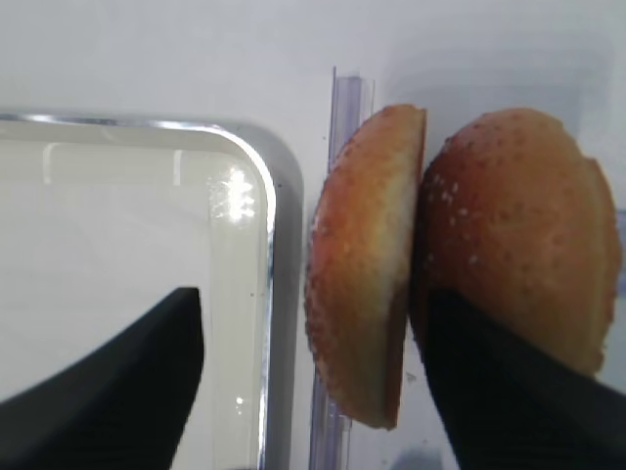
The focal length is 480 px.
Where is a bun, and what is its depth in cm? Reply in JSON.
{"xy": [362, 234], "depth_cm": 10.5}
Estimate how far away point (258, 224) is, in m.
0.206
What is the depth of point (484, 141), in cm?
12.7
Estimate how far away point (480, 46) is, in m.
0.189
